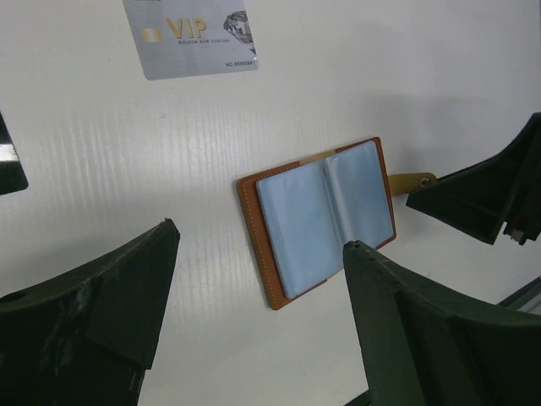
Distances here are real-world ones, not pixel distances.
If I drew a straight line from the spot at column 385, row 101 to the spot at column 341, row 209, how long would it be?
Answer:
About 12.9 centimeters.
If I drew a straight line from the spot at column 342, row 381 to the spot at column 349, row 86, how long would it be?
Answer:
About 27.0 centimeters.
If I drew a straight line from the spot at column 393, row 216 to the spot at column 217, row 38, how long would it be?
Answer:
About 22.4 centimeters.
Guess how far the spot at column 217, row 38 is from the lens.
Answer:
About 22.7 centimeters.
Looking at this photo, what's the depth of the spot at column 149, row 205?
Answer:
About 20.3 centimeters.
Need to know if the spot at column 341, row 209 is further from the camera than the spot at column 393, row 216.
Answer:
No.
